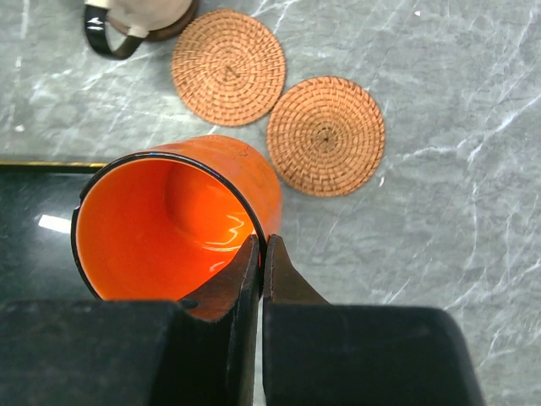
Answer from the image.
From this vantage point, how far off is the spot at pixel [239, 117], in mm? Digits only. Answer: 293
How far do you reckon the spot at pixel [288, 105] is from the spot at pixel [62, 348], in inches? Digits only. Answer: 11
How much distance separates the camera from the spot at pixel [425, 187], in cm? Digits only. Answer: 31
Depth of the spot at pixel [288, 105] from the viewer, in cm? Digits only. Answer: 29
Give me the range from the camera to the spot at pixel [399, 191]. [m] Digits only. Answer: 0.31
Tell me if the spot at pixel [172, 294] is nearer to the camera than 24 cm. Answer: yep
